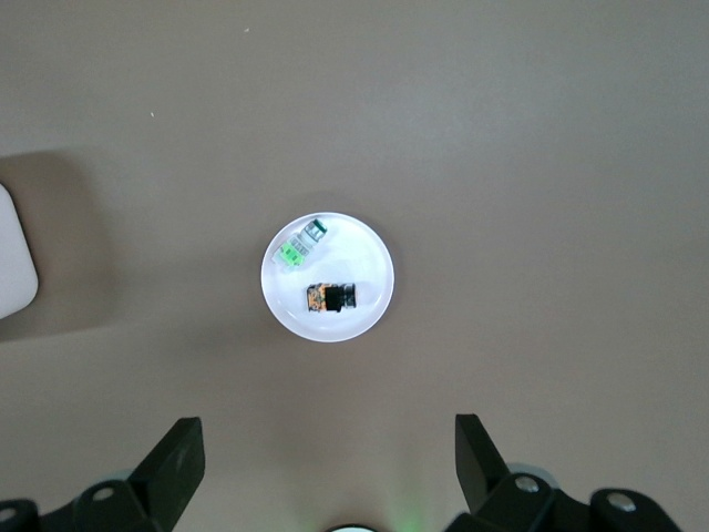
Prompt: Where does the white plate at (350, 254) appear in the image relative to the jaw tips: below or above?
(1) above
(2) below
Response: (1)

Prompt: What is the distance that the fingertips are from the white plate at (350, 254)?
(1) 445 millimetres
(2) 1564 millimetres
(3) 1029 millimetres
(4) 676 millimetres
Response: (1)

